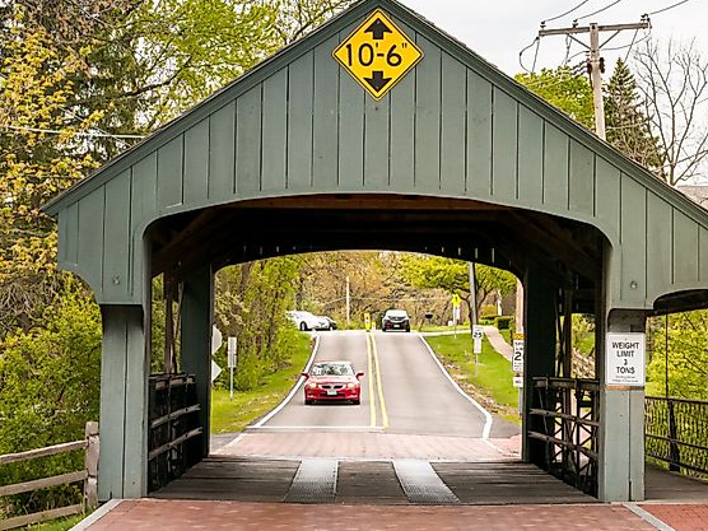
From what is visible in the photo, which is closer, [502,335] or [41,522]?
[41,522]

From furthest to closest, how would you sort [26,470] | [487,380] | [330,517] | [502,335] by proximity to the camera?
[502,335]
[487,380]
[26,470]
[330,517]

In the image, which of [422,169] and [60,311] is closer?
[422,169]

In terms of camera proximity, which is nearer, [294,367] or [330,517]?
[330,517]

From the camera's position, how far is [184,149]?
13.1 meters

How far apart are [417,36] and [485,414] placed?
26.6m

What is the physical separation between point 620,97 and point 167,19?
3132cm

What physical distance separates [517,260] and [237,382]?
29.6 metres

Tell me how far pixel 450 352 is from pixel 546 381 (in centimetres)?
4471

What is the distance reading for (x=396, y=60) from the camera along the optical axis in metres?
13.0

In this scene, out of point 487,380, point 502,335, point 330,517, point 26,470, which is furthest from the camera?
point 502,335

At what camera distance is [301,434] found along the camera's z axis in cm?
3033

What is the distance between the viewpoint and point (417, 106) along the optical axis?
1301 centimetres

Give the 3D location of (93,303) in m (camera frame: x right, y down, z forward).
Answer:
(-3.77, 0.55, 18.20)

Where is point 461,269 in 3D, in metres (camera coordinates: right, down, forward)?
(5.69, 0.20, 66.02)

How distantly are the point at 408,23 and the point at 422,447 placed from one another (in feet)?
47.8

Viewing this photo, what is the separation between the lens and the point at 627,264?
43.4 ft

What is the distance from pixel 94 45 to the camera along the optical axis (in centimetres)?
2224

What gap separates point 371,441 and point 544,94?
26693 mm

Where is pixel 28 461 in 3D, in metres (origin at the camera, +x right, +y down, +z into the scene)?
(-4.30, 2.59, 16.66)

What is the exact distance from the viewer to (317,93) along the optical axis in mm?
13014

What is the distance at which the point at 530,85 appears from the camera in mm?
50687

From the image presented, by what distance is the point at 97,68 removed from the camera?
91.0ft
